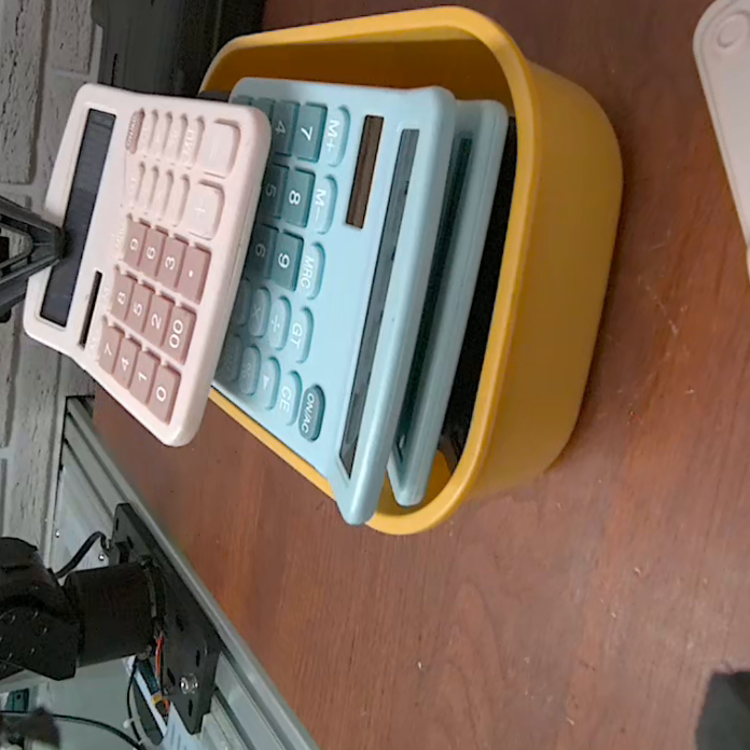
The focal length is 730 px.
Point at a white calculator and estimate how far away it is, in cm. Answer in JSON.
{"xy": [160, 164], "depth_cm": 28.9}
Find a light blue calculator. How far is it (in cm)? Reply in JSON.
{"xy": [318, 348], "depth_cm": 24.1}
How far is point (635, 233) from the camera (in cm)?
24.5
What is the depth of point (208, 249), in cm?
26.1
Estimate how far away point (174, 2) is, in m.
0.440
